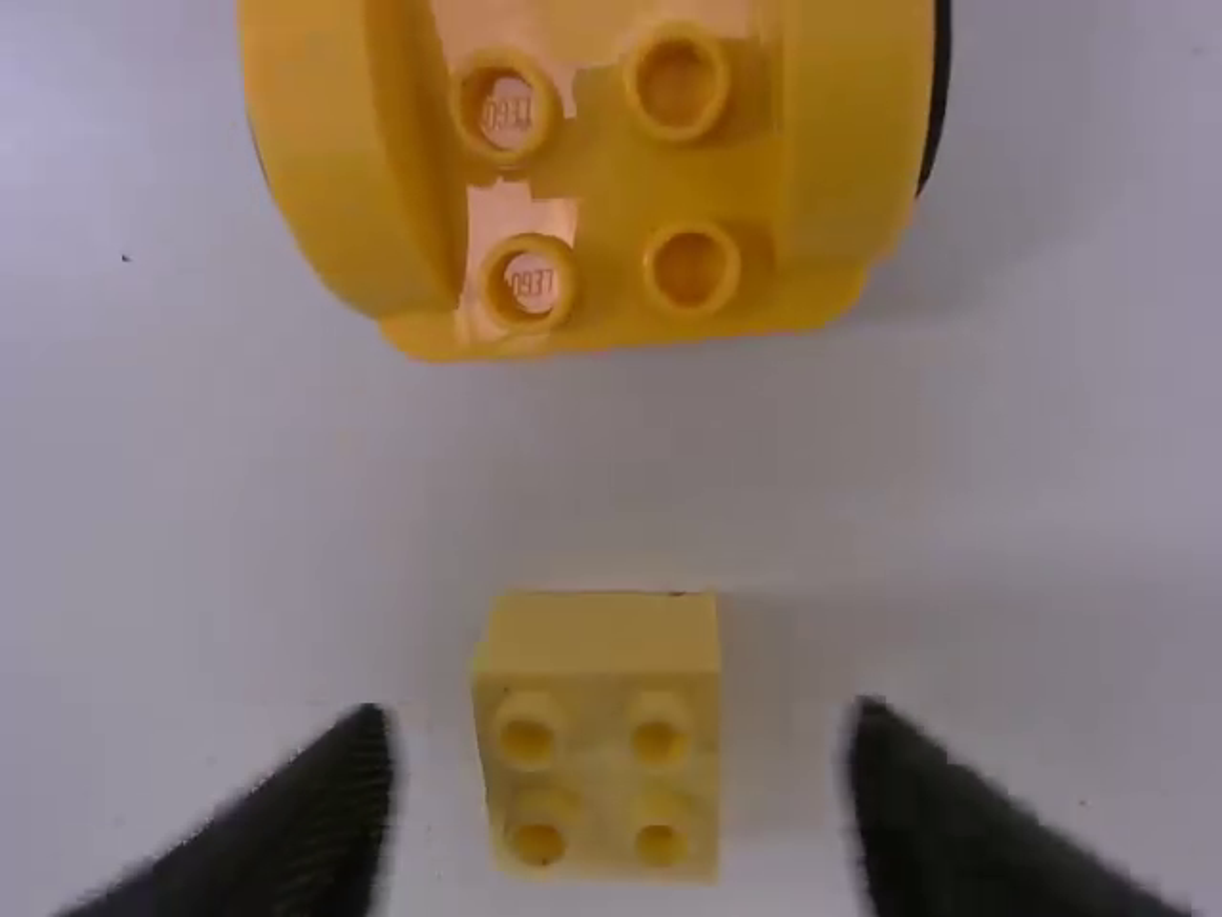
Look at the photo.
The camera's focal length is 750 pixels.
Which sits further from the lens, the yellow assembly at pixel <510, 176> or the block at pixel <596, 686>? The block
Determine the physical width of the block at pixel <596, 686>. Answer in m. Around 0.029 meters
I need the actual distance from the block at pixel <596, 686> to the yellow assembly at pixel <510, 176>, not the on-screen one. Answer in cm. Around 5.7 centimeters
